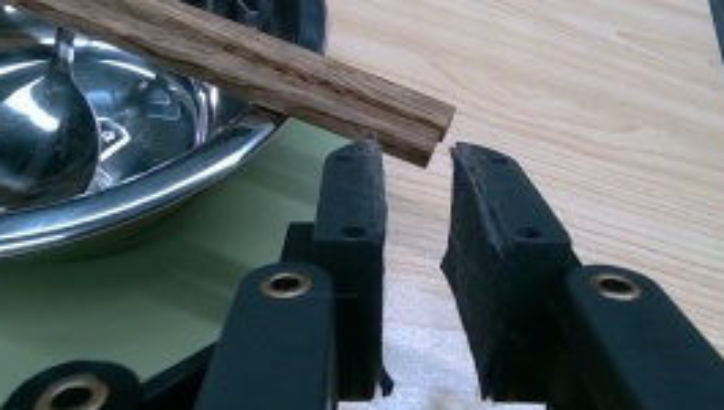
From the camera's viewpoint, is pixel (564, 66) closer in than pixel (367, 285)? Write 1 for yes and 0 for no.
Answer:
0
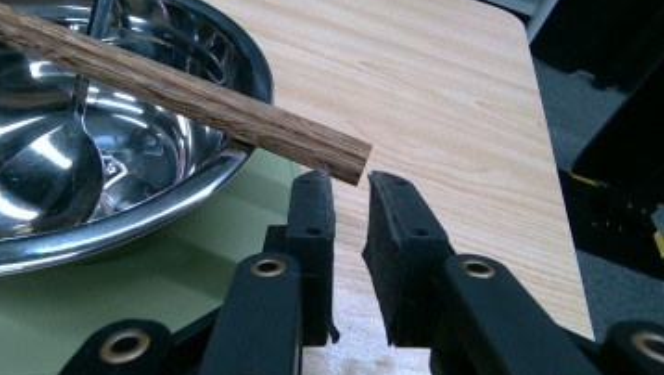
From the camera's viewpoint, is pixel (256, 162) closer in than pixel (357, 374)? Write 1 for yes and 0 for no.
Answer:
0
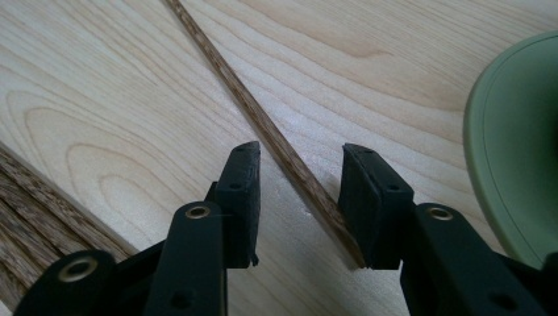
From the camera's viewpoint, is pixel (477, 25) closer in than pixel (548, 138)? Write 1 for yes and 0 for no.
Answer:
0
